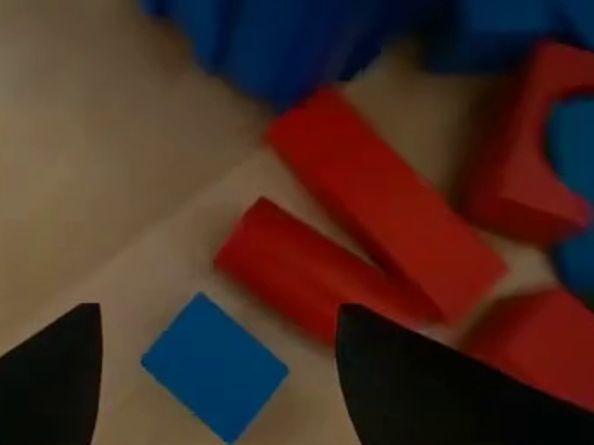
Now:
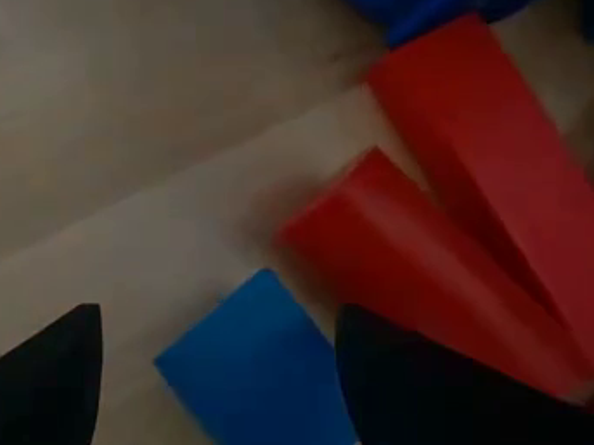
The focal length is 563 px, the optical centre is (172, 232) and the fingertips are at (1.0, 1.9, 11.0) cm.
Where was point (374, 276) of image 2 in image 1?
[278, 281]
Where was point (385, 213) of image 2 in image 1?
[274, 240]
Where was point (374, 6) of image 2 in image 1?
[260, 92]
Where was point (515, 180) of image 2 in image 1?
[373, 200]
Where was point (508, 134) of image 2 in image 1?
[363, 168]
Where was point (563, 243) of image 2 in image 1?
[415, 237]
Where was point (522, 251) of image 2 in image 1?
[385, 248]
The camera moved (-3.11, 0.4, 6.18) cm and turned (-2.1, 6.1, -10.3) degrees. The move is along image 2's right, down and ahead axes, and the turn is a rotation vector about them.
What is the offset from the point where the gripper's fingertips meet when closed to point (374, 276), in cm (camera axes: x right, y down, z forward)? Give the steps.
In image 1: (278, 281)
Lens distortion: small
Corrected for the turn = (278, 281) rotated by (2.1, -6.1, 10.3) degrees = (209, 272)
Disparity in x = 209 - 374 = -165 px
Pixels from centre = 209 - 172 = 37 px
Depth = (focal length * move right - pixels from centre * move ahead) / disparity = (563 * (-3.11) - 37 * 6.18) / (-165) = (-1750.93 - 228.66) / (-165) = -1979.59 / (-165) = 12.0 cm
Right of the camera = (x - centre x) * depth / focal length = (374 - 172) * 12.0 / 563 = 4.3 cm
Down from the camera = (y - centre y) * depth / focal length = (276 - 232) * 12.0 / 563 = 0.9 cm
Offset = (right, down, depth) - fingertips = (4.3, 0.9, 12.0) - (1.0, 1.9, 11.0) = (3.3, -1.0, 1.0) cm
Would closing now pinch that exact spot? maybe
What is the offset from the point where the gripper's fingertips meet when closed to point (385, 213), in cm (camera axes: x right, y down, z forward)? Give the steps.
In image 1: (274, 240)
Lens distortion: small
Corrected for the turn = (274, 240) rotated by (2.1, -6.1, 10.3) degrees = (212, 232)
Disparity in x = 212 - 385 = -173 px
Pixels from centre = 212 - 172 = 40 px
Depth = (focal length * move right - pixels from centre * move ahead) / disparity = (563 * (-3.11) - 40 * 6.18) / (-173) = (-1750.93 - 247.2) / (-173) = -1998.13 / (-173) = 11.5 cm
Right of the camera = (x - centre x) * depth / focal length = (385 - 172) * 11.5 / 563 = 4.4 cm
Down from the camera = (y - centre y) * depth / focal length = (213 - 232) * 11.5 / 563 = -0.4 cm
Offset = (right, down, depth) - fingertips = (4.4, -0.4, 11.5) - (1.0, 1.9, 11.0) = (3.4, -2.3, 0.5) cm
Would closing now pinch that exact spot? no
